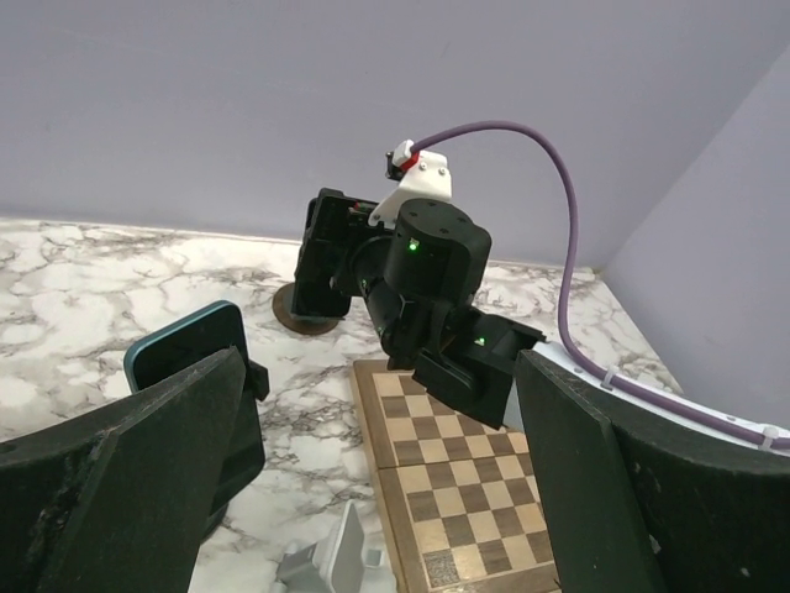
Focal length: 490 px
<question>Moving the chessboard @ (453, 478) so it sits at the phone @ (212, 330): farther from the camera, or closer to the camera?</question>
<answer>Closer.</answer>
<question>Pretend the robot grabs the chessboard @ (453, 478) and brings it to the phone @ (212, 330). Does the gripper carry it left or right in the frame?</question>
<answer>Left.</answer>
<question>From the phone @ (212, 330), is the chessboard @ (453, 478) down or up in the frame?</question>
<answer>Down.</answer>
